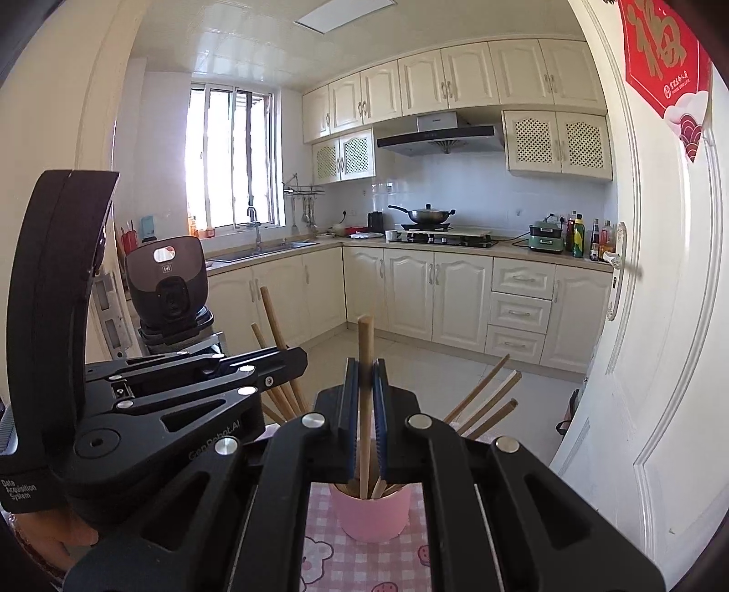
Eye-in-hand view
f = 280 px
Using depth, how far is the spot at pixel x=566, y=276 from the spot at pixel x=479, y=175 in metres? Answer in a sentence. The estimated distance from the spot at pixel x=479, y=175 to the spot at pixel x=566, y=276 is 1.07 m.
Would you say the spot at pixel x=374, y=493 or the spot at pixel x=479, y=175 is farther from the camera? Answer in a sentence. As for the spot at pixel x=374, y=493 and the spot at pixel x=479, y=175, the farther away is the spot at pixel x=479, y=175.
Please compare the spot at pixel x=566, y=276 and the spot at pixel x=254, y=211 and say which is nearer to the camera. Answer in a sentence. Between the spot at pixel x=254, y=211 and the spot at pixel x=566, y=276, the nearer to the camera turns out to be the spot at pixel x=566, y=276.
How far is the spot at pixel x=182, y=86 located from the spot at pixel x=515, y=140 in metres? Answer in a sentence. Between the spot at pixel x=182, y=86 and the spot at pixel x=515, y=140, the distance is 2.47 m.
